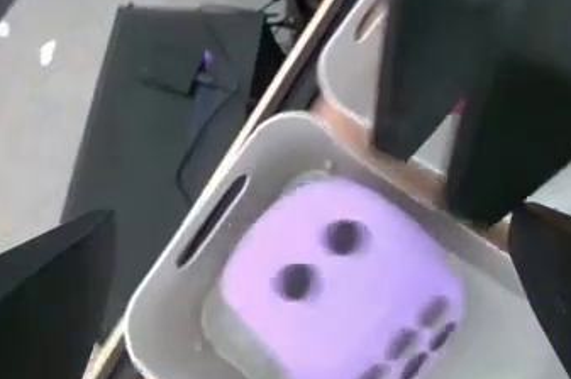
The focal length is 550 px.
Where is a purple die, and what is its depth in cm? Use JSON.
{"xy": [341, 283], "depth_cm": 22.3}
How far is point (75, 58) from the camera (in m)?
1.399
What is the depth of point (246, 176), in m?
0.286
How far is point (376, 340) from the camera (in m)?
0.217
